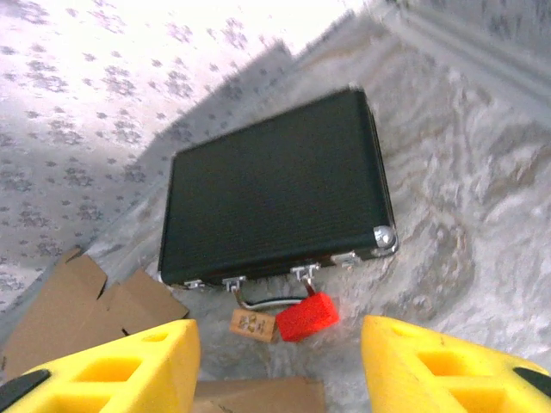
(1) Would the claim that the red block @ column 311, row 316 is larger than the black case @ column 284, row 194 be incorrect for the real objects?
Solution: Yes.
(2) A tally swapped the sizes of the two items. Which item, the black case @ column 284, row 194 or the wooden tag @ column 247, row 323, did it record as the large one?
Solution: The wooden tag.
